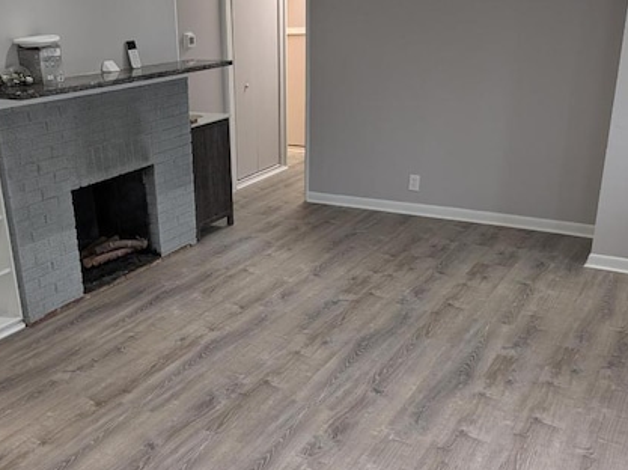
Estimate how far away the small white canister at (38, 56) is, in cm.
362.8
